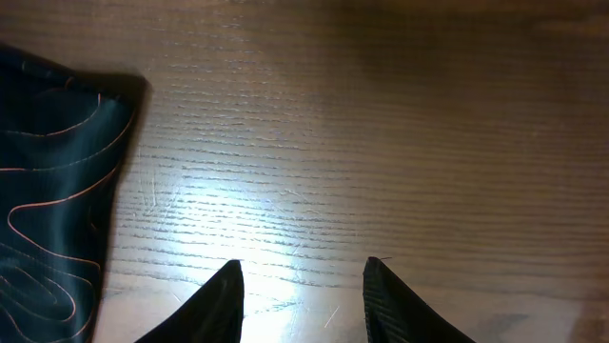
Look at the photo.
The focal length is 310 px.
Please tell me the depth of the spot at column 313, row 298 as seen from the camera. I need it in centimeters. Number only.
20.6
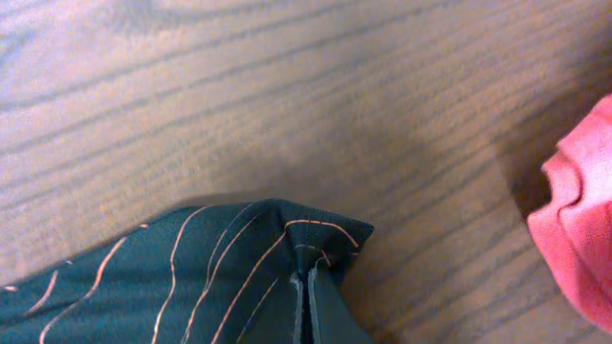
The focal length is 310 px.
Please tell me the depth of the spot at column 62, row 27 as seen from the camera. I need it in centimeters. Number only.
16.4
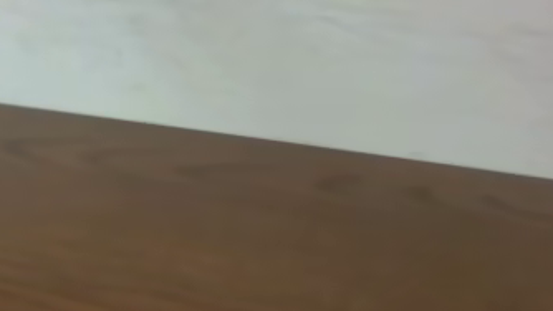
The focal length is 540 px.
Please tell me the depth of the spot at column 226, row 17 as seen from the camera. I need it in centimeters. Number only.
57.6
